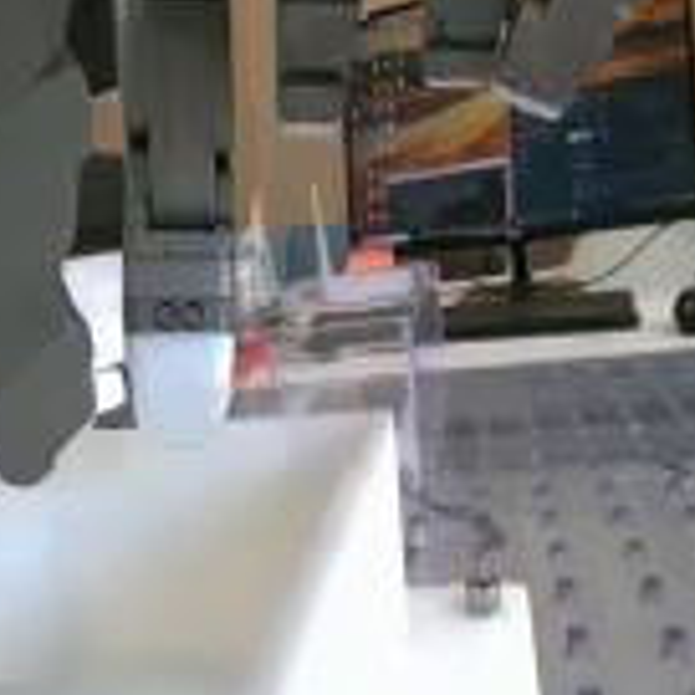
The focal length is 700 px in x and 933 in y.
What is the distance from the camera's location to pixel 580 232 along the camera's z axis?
1.063 meters

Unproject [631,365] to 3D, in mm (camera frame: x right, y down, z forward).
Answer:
(177, 8, 453)

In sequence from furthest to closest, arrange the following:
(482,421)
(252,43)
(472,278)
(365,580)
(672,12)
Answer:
(252,43)
(472,278)
(672,12)
(482,421)
(365,580)

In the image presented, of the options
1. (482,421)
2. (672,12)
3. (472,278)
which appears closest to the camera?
(482,421)

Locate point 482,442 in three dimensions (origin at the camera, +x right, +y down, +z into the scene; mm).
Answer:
(66, 35, 353)

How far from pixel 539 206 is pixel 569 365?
2.121 ft

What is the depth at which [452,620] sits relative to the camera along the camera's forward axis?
197 mm

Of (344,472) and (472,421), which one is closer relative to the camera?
(344,472)

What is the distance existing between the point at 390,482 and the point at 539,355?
668 millimetres

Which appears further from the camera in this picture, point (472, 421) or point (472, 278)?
point (472, 278)

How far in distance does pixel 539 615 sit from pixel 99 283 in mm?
1146

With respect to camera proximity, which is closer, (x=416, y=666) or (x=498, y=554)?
(x=416, y=666)

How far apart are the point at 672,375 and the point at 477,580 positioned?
26.5 cm

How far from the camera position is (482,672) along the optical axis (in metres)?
0.175

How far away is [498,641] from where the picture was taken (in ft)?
0.609

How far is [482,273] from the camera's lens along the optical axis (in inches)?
54.08

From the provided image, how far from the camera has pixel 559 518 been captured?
266 millimetres

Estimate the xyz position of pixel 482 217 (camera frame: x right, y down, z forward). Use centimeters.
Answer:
(21.0, -15.4, 110.6)

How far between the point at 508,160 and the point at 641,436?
806 mm

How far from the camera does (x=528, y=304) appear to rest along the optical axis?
1020mm

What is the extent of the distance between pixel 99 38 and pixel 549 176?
0.791m

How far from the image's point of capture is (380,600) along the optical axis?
0.144 meters

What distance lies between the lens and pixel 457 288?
1277 mm
